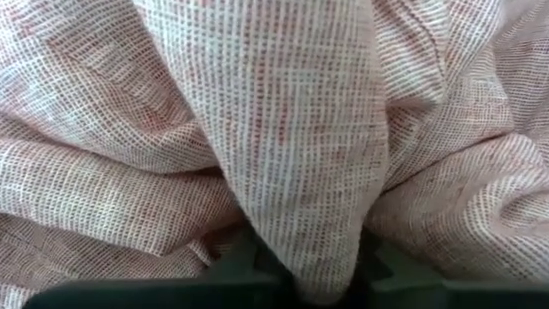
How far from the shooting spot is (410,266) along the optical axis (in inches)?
2.49

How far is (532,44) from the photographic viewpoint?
11.4 centimetres

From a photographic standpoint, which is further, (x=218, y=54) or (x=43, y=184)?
(x=43, y=184)

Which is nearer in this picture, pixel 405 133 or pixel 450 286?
pixel 450 286

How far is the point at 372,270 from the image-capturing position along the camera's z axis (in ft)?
0.204

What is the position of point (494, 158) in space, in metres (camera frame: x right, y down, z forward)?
(0.059, 0.001, 0.087)

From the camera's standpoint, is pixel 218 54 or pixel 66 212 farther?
pixel 66 212

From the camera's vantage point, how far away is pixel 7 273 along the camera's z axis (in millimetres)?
101

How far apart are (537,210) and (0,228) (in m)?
0.154

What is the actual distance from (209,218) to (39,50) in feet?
0.193

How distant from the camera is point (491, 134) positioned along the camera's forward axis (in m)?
0.092

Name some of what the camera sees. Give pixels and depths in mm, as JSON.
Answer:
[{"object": "pink garment", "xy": [315, 244], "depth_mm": 68}]

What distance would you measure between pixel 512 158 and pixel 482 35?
0.033 meters

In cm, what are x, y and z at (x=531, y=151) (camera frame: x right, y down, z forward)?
(7.0, -0.1, 8.9)

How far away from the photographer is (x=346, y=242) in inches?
2.77

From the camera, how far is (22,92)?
78 mm

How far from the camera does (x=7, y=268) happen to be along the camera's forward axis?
0.101m

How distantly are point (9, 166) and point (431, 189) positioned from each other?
11.2 cm
